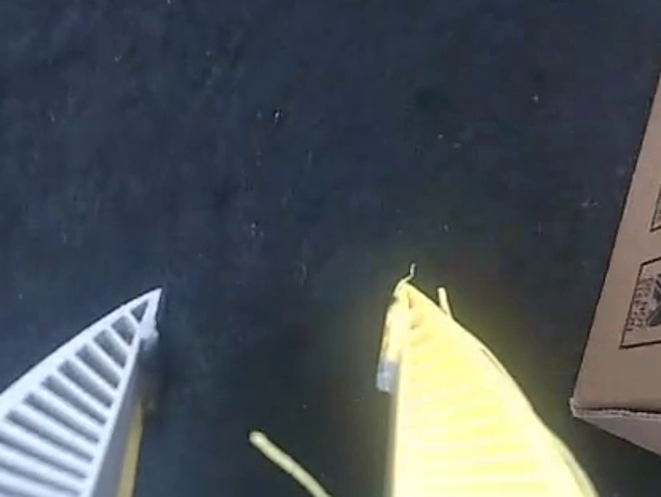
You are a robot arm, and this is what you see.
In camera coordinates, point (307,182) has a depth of 18.5 centimeters.
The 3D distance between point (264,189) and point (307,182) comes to 1.1 centimeters.
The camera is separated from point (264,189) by 18.2 centimeters.
